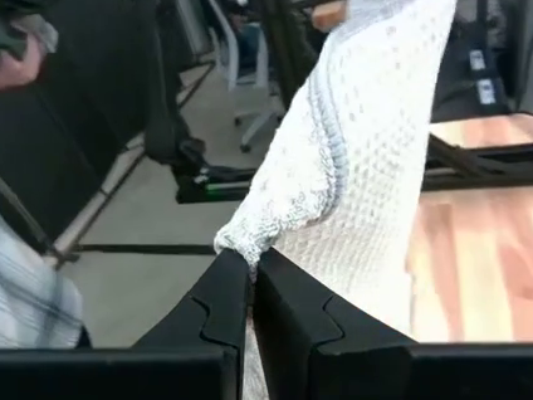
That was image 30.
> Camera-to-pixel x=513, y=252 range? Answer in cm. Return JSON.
{"estimate_cm": 51.8}
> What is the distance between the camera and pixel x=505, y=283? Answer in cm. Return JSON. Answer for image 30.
{"estimate_cm": 48.8}
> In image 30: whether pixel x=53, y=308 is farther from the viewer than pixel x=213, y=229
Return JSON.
{"estimate": false}
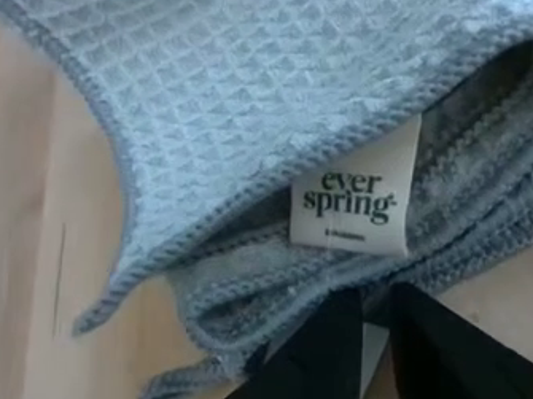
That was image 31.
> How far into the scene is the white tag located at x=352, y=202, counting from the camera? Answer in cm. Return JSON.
{"estimate_cm": 8.9}
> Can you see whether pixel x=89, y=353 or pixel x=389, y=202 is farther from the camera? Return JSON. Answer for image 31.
{"estimate": "pixel x=89, y=353"}
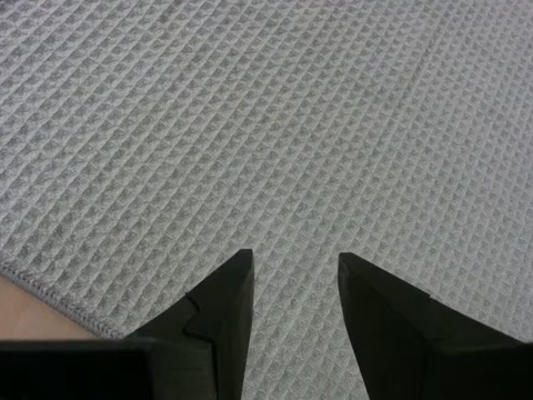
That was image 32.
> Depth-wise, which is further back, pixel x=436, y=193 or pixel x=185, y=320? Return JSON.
{"estimate": "pixel x=436, y=193"}
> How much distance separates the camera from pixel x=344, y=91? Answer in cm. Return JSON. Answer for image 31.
{"estimate_cm": 8.9}
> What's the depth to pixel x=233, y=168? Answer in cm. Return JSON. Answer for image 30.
{"estimate_cm": 79.0}
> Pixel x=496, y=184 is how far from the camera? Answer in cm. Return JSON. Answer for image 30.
{"estimate_cm": 60.5}
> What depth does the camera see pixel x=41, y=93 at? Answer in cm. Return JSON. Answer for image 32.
{"estimate_cm": 16.5}
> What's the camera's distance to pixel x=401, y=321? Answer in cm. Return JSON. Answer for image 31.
{"estimate_cm": 9.1}
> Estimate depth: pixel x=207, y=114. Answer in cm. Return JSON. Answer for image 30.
{"estimate_cm": 313.0}
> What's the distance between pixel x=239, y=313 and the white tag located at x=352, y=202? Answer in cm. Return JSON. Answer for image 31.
{"estimate_cm": 3.3}
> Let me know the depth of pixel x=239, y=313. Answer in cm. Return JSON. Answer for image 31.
{"estimate_cm": 10.2}
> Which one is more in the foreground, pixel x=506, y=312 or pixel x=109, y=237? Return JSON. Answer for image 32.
{"estimate": "pixel x=109, y=237"}
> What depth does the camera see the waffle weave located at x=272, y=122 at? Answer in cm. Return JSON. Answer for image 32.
{"estimate_cm": 18.8}
